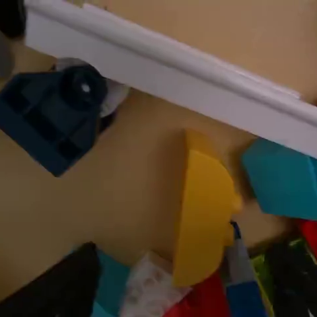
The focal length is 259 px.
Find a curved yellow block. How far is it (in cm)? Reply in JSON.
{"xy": [203, 214], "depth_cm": 10.1}
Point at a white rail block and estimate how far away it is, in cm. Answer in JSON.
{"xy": [177, 74], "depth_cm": 7.5}
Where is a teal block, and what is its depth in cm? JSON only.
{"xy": [287, 177], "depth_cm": 10.5}
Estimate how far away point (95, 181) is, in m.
0.130
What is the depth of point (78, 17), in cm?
6.9
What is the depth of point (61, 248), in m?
0.146
